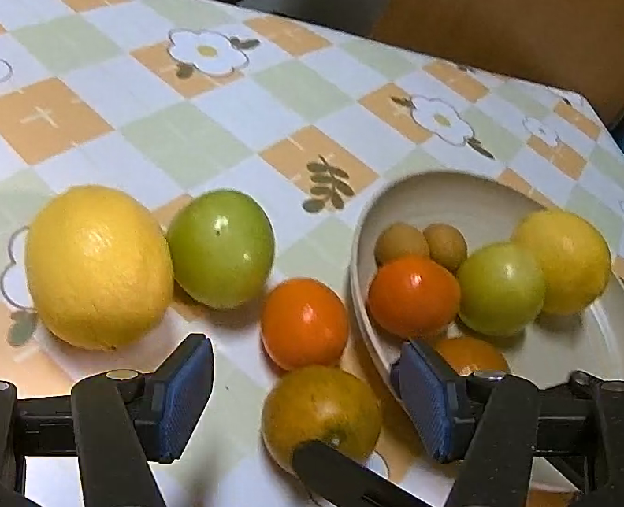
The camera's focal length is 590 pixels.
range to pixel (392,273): 25.8 cm
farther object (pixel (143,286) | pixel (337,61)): Pixel (337,61)
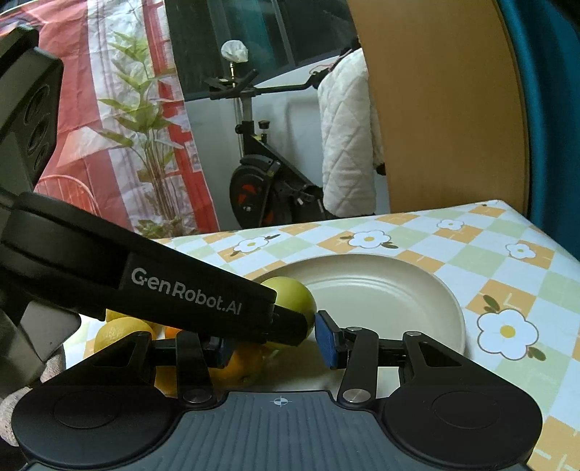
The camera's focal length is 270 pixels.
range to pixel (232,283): 7.0 cm
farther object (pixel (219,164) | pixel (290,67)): Pixel (219,164)
